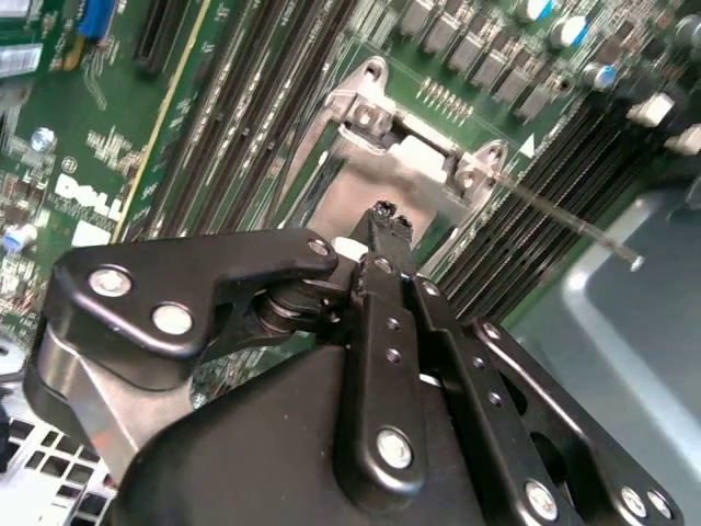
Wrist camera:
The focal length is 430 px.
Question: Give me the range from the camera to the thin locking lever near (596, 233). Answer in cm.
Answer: I'd say 18.5 cm.

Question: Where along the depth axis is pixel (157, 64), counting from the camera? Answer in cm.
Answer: The depth is 14.3 cm.

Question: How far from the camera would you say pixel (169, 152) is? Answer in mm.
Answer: The depth is 152 mm.

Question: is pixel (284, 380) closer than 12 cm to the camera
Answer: yes

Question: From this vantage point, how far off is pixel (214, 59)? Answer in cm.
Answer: The depth is 14.6 cm.

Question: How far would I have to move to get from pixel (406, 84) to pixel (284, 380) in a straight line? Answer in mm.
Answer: Around 119 mm, point to point.

